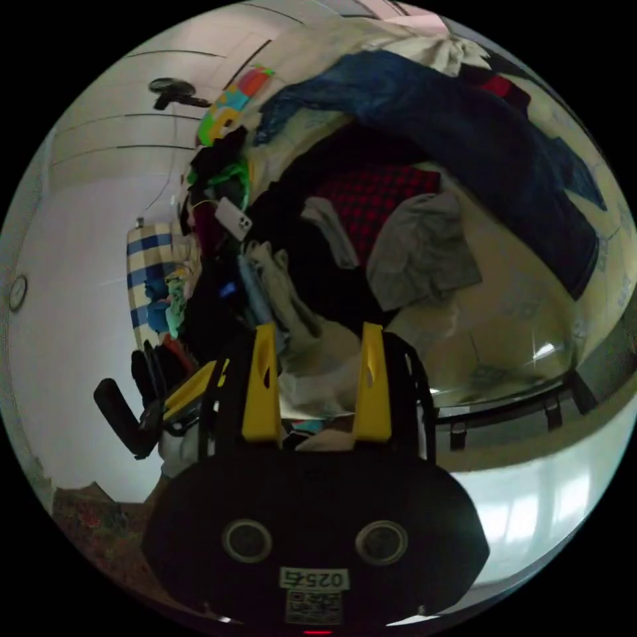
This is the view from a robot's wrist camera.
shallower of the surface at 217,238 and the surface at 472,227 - the surface at 472,227
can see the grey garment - YES
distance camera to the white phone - 35.2 cm
